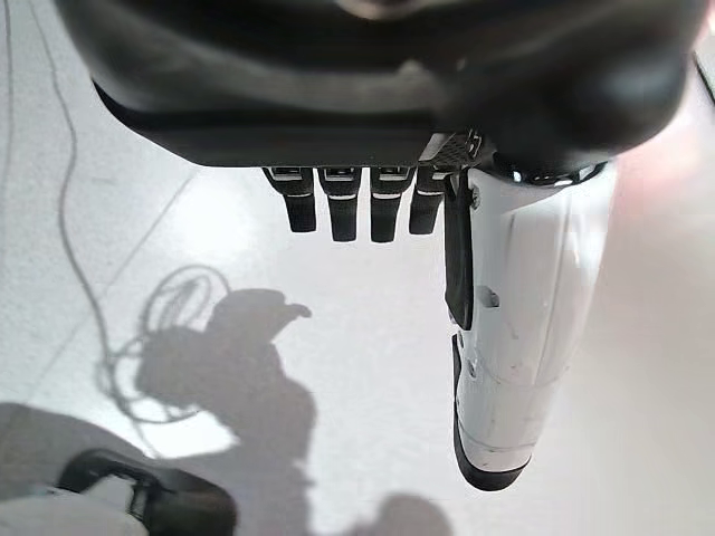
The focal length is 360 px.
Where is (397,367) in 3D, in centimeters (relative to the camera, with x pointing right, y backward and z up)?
(3.8, -47.0, -13.7)

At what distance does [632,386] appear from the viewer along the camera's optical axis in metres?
0.666

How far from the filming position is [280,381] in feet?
1.311

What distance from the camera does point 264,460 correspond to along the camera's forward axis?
1.202 feet

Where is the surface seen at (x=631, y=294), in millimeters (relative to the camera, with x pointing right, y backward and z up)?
(551, -759, -67)

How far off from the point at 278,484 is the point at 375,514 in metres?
0.114

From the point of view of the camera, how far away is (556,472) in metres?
0.526

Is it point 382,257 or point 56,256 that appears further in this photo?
point 382,257

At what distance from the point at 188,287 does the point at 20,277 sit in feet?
0.457

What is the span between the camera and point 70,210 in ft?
1.208

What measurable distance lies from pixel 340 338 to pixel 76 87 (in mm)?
417

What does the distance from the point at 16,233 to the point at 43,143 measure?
0.104 metres

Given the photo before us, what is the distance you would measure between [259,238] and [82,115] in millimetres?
232

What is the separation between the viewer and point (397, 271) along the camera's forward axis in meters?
0.523

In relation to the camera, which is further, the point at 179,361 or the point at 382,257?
the point at 382,257

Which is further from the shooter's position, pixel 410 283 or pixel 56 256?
pixel 410 283

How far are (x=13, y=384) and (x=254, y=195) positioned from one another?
0.945 feet

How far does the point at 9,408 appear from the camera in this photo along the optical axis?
0.298 meters

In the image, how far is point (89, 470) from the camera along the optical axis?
0.307 metres

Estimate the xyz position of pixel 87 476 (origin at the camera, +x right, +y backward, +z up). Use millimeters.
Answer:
(-236, -305, -181)

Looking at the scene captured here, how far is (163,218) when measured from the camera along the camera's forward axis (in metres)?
0.404
